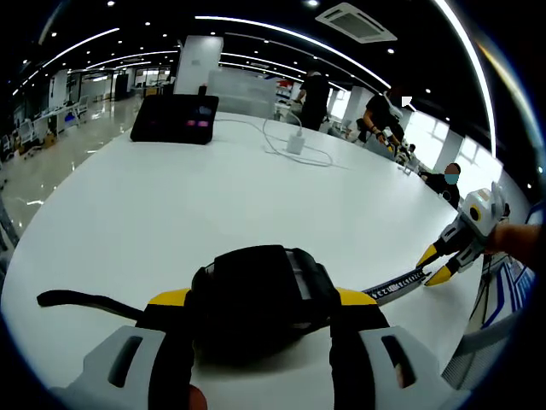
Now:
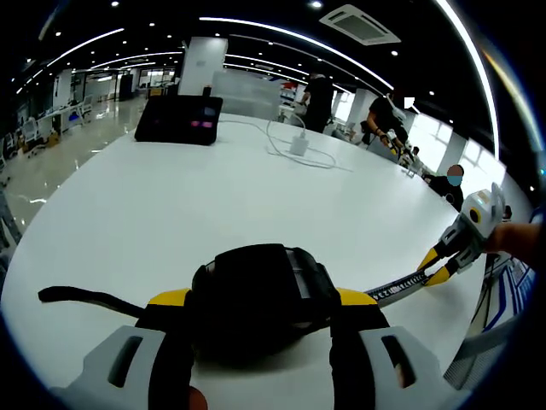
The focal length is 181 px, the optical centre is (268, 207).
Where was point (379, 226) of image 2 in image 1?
[376, 224]
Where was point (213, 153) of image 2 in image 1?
[210, 152]
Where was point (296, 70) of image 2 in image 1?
[292, 68]
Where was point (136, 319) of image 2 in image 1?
[135, 321]
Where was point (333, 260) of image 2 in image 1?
[332, 258]
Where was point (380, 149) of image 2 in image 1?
[377, 147]
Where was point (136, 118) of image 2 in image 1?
[132, 117]
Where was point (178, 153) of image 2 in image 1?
[175, 153]
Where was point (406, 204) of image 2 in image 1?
[403, 202]
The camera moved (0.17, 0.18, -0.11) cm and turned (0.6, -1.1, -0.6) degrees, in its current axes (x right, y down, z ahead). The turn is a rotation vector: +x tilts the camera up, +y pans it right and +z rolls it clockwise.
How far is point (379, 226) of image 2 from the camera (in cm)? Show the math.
Same point in image 1: (376, 224)
Lens distortion: too large to triangulate
Estimated depth ≈ 30.4 cm
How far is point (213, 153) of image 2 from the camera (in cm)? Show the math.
Same point in image 1: (210, 152)
Lens distortion: small
Corrected for the turn = (210, 152) rotated by (-0.6, 1.1, 0.6) degrees = (215, 154)
Disparity in x = 215 - 213 = 2 px, too small to triangulate
Estimated depth ≈ 38.6 cm
